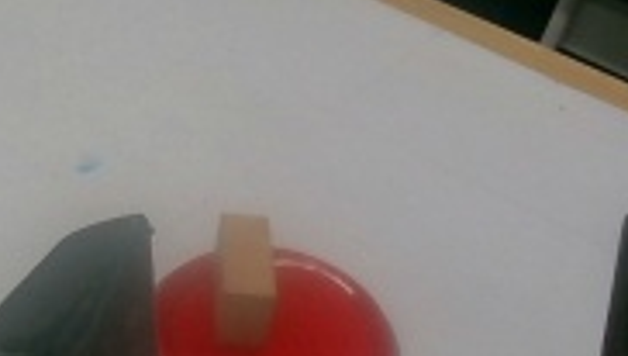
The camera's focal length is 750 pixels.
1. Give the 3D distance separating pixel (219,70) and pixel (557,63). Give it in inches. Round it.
11 inches
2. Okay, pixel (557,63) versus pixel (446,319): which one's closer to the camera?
pixel (446,319)
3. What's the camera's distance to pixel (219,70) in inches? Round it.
15 inches
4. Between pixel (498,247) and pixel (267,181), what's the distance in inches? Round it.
4 inches
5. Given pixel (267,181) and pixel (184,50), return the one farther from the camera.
pixel (184,50)
